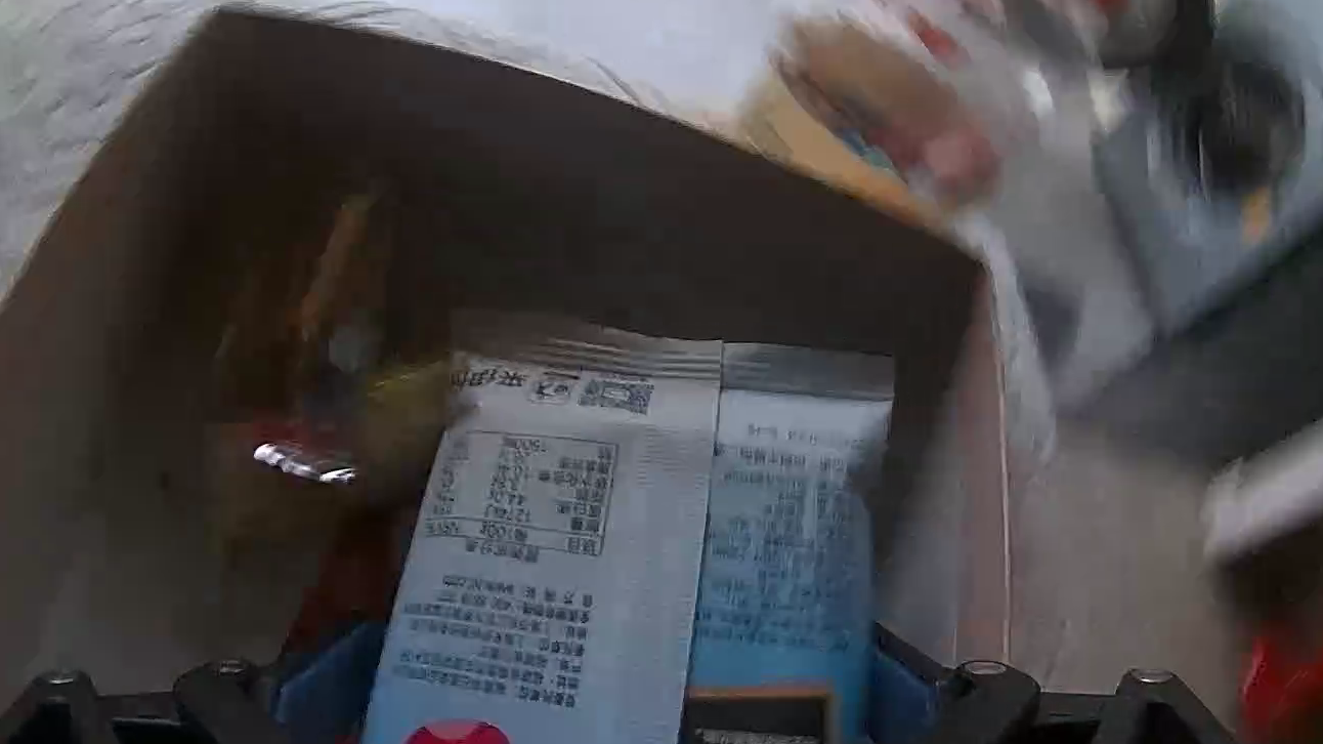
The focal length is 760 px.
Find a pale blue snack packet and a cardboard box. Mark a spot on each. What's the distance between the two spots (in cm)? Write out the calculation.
Pale blue snack packet: pixel (525, 706), depth ≈ 11.0 cm
Cardboard box: pixel (59, 539), depth ≈ 13.5 cm
Difference across the image ≈ 10.9 cm
Depth difference = 13.5 - 11.0 = 2.5 cm
Distance = √(difference across the image² + depth difference²) = √(10.9² + 2.5²) = 11.2 cm
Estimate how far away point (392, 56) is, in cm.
14.5
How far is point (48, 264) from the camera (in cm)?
11.0
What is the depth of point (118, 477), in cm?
14.9
